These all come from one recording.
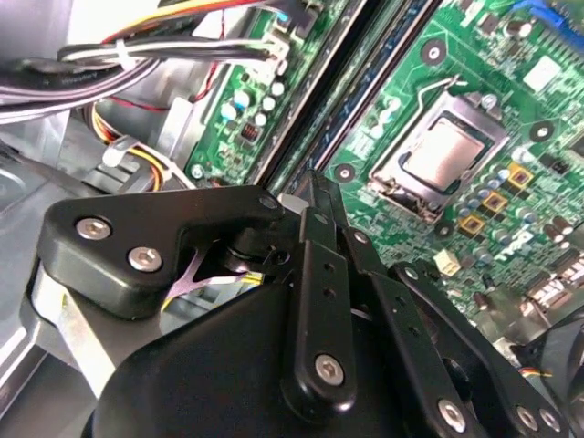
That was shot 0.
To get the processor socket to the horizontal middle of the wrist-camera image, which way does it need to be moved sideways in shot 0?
left
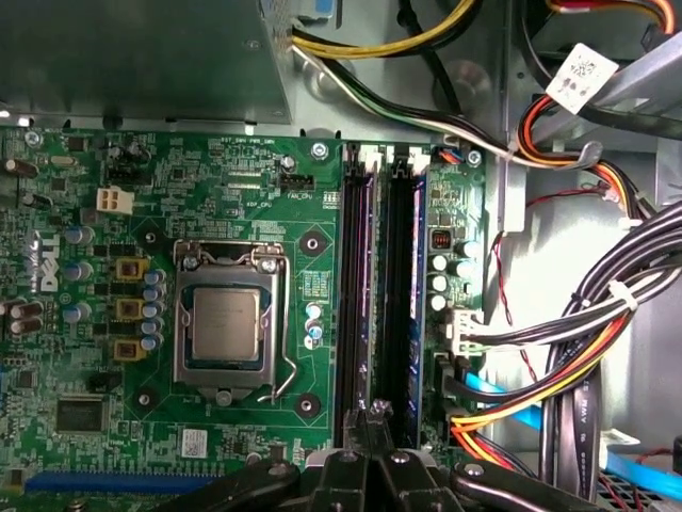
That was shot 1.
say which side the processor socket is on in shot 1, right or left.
left
